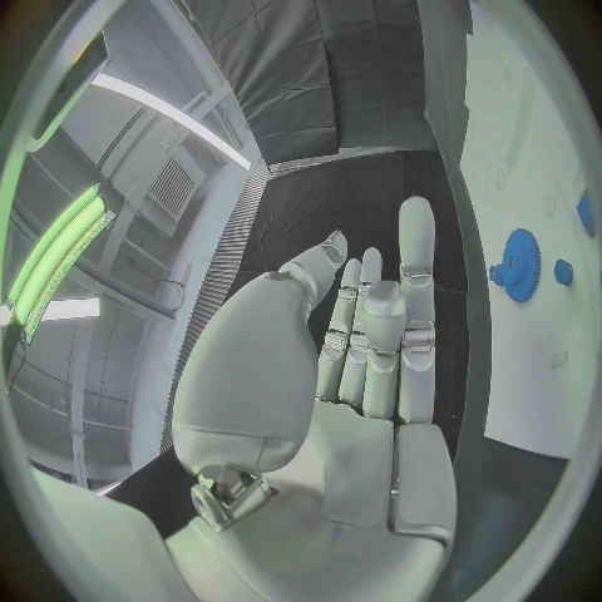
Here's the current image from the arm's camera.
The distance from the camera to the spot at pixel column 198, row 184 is 154.4 cm.
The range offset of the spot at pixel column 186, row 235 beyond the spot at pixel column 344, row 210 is 63.4 cm.
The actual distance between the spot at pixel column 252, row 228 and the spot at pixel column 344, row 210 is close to 66.9 cm.
